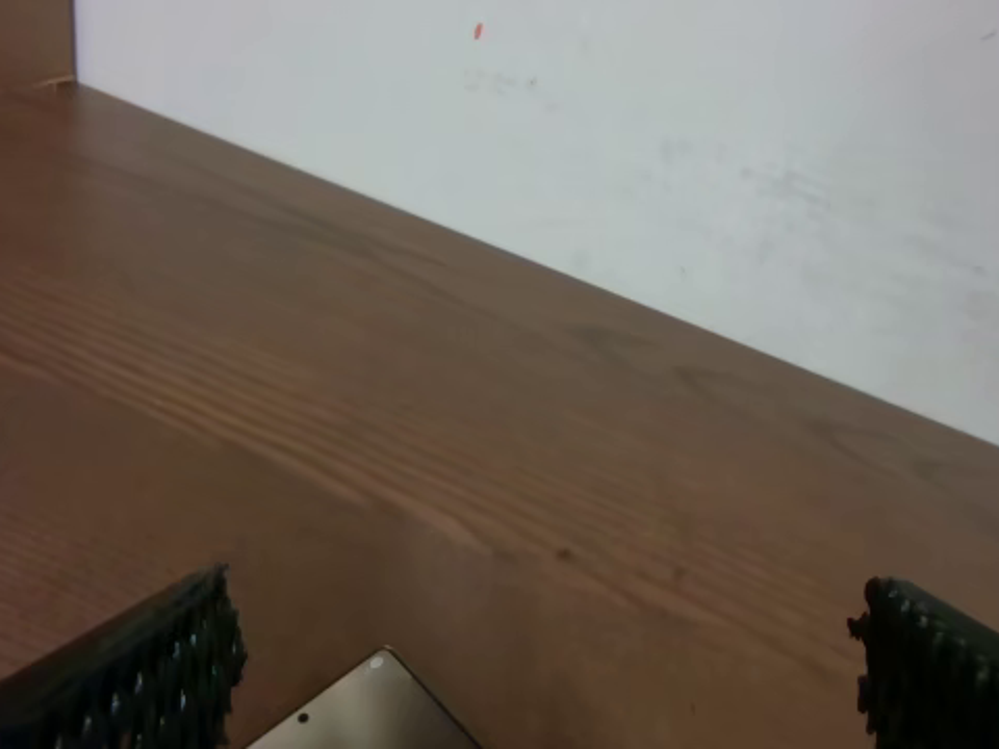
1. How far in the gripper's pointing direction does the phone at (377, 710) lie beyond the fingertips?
about 9.3 cm
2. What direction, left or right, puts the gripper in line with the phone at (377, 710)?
left
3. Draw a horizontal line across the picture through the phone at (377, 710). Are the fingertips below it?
no
